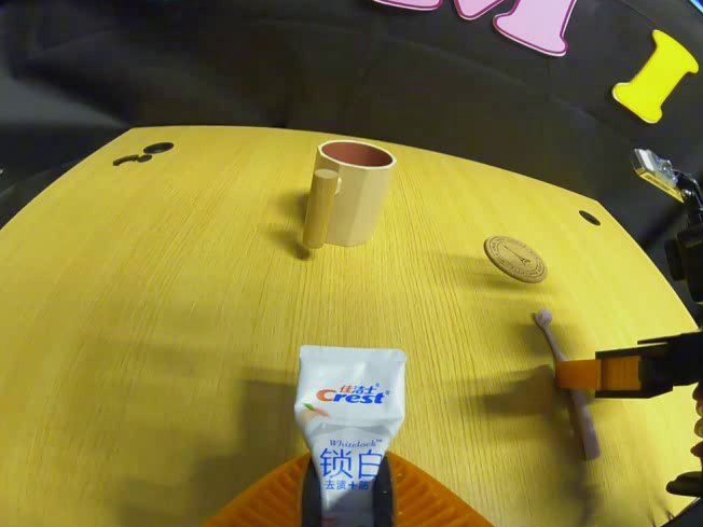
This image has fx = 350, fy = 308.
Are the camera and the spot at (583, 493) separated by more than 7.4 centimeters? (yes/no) yes
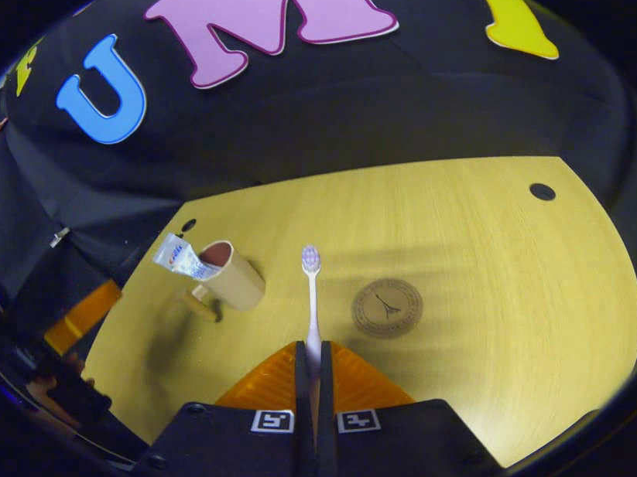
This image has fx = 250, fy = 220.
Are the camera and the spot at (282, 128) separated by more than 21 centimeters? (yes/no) yes
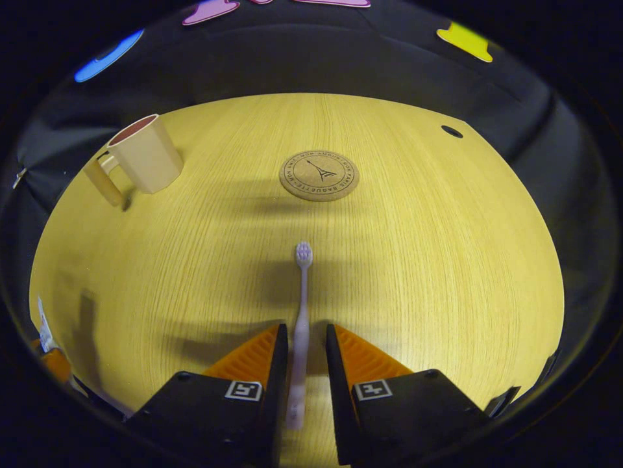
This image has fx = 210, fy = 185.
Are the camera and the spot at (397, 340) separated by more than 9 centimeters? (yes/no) yes
